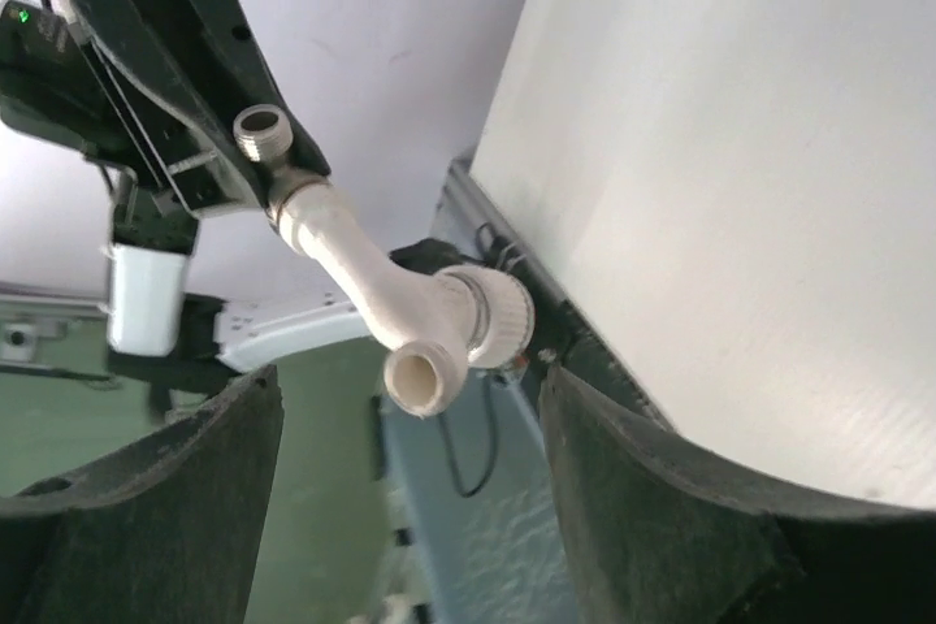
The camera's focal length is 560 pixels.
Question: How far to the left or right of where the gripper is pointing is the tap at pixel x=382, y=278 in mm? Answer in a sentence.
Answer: The side offset from the fingertips to the tap at pixel x=382, y=278 works out to 8 millimeters to the left.

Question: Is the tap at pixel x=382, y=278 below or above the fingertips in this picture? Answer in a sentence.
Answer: In the picture, the tap at pixel x=382, y=278 is above the fingertips.

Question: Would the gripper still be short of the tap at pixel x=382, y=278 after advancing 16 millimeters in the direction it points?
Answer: Yes.

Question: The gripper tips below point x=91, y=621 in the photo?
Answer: No.

